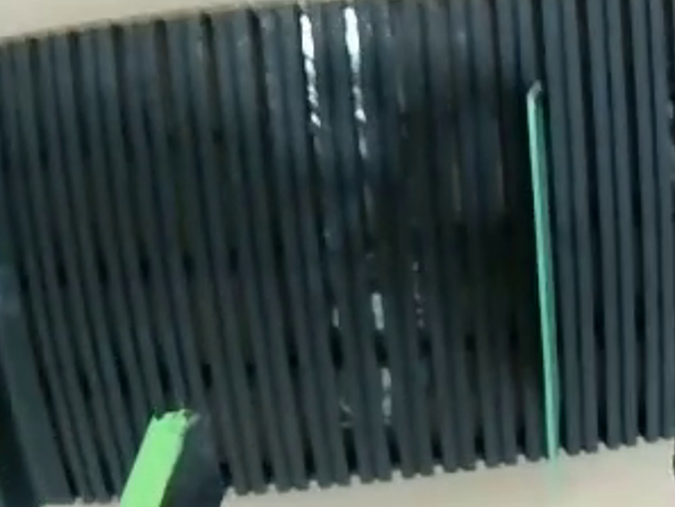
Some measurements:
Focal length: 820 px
Give me the range from the camera to pixel (262, 369).
[A] 54.6 cm
[B] 29.7 cm
[B] 29.7 cm
Compute the depth of pixel (264, 112) in camera coordinates.
[A] 18.4 cm
[B] 27.9 cm
[C] 64.5 cm
[D] 42.4 cm
[B] 27.9 cm
For this image, determine the depth of pixel (107, 51).
[A] 27.5 cm
[B] 52.0 cm
[A] 27.5 cm
How far is pixel (460, 12) from where the picture was taken?
[A] 15.5 cm
[B] 9.0 cm
[C] 26.9 cm
[D] 46.6 cm
[C] 26.9 cm
How far from the camera would you say pixel (351, 264) is?
[A] 8.8 cm
[B] 15.9 cm
[C] 28.8 cm
[C] 28.8 cm
